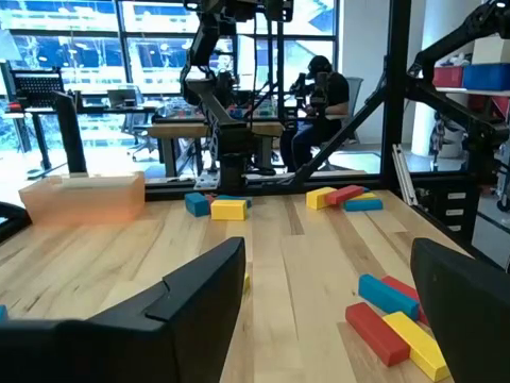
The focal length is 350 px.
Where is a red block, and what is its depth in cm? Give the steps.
Location: (377, 334)
Edges: (349, 307), (402, 360)
Size in the image = √((402 - 349)² + (360 - 307)²) = 75 px
Real size ≈ 7.3 cm
Distance from the camera = focal length · real size / size in the image = 350 · 7.3 / 75 = 34.1 cm
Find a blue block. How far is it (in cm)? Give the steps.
Location: (383, 296)
Edges: (359, 283), (418, 316)
Size in the image = √((418 - 359)² + (316 - 283)²) = 68 px
Real size ≈ 7.5 cm
Distance from the camera = focal length · real size / size in the image = 350 · 7.5 / 68 = 38.6 cm
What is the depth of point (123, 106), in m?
3.498
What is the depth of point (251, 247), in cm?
52.4
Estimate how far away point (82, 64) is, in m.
3.566
